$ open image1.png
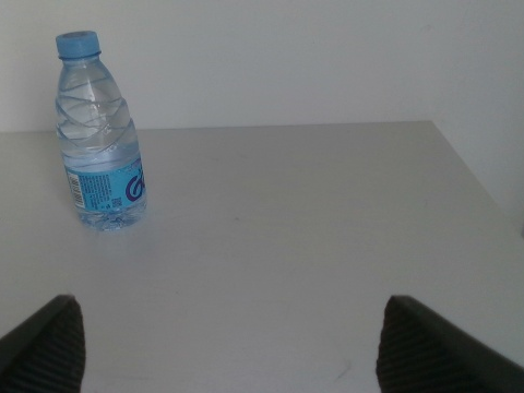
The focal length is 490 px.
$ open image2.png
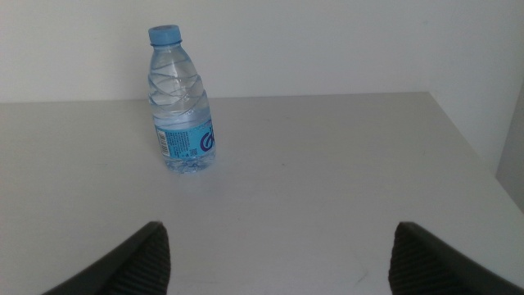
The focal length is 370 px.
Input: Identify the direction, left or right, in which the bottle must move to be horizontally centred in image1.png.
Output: right
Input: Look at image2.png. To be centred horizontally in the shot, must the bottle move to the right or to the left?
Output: right
